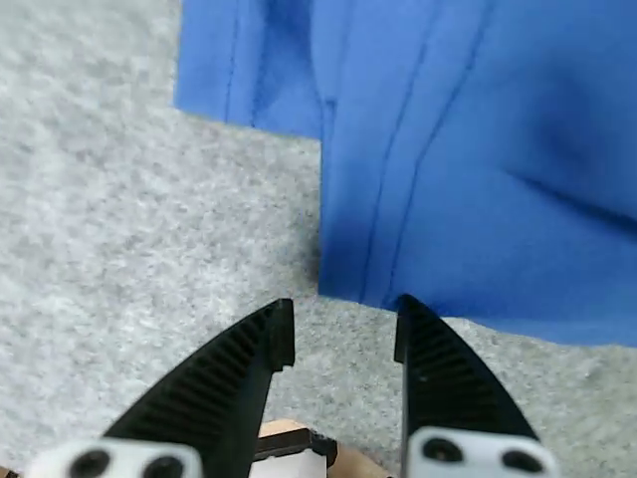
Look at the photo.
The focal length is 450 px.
Question: what is distance of point (x=538, y=423) to the camera
Use inches.
Answer: I'd say 5.9in.

Question: Find the distance between point (x=343, y=437) and the camera. Use inches.
Answer: About 6.2in from the camera.

Question: Give me the depth of point (x=34, y=137). Use inches.
Answer: It's 4.0in away.

Question: Say the depth of point (x=298, y=68). Use inches.
Answer: I'd estimate 3.7in.

Question: distance from camera to point (x=318, y=264)? Use inches.
Answer: About 4.7in from the camera.

Question: What is the distance between the camera and point (x=344, y=39)? Use inches.
Answer: The depth is 3.6in.

